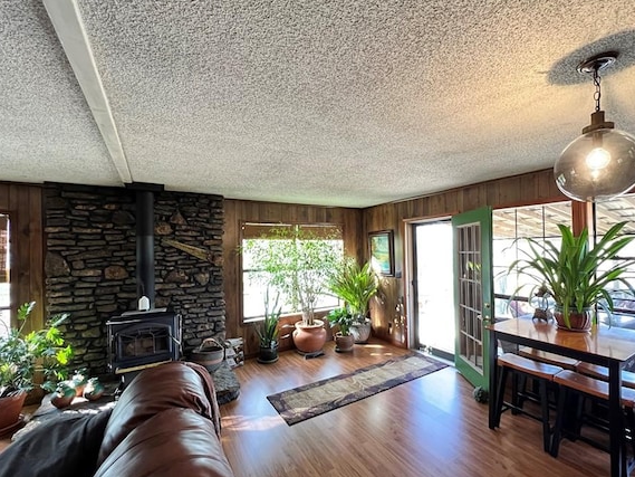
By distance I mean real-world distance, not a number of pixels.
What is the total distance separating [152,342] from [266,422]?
157 cm

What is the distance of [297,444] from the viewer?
2.36 meters

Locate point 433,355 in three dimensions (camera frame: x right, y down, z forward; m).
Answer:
(1.68, 1.69, 4.22)

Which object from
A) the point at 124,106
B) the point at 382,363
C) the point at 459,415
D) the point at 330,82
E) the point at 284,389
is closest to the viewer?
the point at 330,82

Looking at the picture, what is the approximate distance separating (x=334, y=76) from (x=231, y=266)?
355cm

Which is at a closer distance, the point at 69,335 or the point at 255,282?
the point at 69,335

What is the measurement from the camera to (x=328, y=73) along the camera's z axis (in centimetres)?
131

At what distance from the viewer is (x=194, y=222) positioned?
4052 millimetres

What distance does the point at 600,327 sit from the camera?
7.67ft

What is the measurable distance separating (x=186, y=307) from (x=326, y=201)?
97.3 inches

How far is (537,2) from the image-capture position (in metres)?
0.92

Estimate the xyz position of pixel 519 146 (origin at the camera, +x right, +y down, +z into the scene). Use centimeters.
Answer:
(153, -69, 224)

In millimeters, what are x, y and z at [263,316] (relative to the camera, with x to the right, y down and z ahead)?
(-800, 1196, 4613)

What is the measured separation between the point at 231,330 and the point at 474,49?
4.24 meters

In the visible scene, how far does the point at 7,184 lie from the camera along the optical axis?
10.7 feet

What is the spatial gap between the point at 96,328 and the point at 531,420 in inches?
177

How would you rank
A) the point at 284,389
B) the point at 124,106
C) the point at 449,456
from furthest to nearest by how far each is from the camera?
1. the point at 284,389
2. the point at 449,456
3. the point at 124,106

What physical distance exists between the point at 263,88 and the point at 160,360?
3.06m

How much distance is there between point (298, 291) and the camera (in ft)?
15.1

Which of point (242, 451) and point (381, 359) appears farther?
point (381, 359)

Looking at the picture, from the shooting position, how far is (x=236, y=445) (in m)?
2.39

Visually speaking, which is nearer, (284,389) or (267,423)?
(267,423)

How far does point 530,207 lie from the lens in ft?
9.86
